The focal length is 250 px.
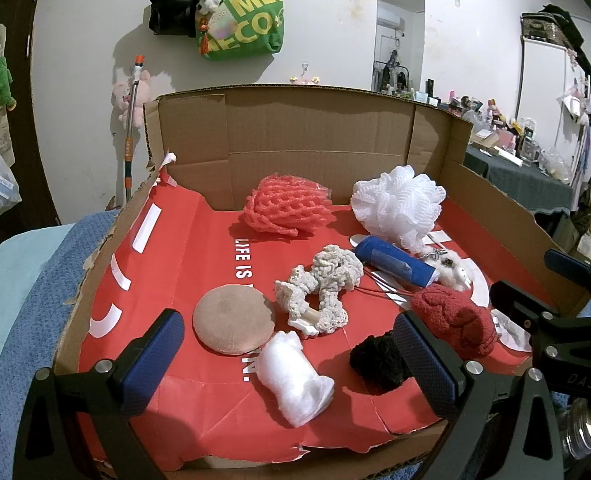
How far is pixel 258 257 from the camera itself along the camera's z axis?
219 millimetres

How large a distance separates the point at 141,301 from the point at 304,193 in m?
0.159

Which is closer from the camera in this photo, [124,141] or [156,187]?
[156,187]

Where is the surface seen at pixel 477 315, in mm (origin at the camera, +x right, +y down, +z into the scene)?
(122, 50, 133)

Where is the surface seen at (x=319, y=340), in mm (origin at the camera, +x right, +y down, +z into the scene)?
(15, 64, 153)

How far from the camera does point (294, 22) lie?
77.8 centimetres

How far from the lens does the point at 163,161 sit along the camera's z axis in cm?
20.3

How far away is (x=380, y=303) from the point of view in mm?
180

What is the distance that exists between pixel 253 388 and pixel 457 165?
1.089 ft

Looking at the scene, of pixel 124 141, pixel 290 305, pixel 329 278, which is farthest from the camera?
pixel 124 141

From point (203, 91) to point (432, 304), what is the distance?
264 millimetres

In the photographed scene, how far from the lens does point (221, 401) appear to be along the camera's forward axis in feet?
0.375

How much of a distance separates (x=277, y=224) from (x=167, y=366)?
16.1cm

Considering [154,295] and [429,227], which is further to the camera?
[429,227]

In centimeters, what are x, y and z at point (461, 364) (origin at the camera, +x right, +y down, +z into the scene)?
(5.7, 4.2, 6.5)

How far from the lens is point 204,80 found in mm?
861

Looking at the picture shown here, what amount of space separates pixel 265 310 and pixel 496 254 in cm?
24.9

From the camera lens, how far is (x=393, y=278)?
200 mm

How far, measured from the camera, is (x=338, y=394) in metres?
0.122

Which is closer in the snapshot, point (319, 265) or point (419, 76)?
point (319, 265)

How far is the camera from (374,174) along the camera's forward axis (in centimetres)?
28.9

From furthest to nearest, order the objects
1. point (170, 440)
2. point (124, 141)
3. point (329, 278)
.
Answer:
1. point (124, 141)
2. point (329, 278)
3. point (170, 440)

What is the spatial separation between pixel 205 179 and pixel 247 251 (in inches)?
3.76
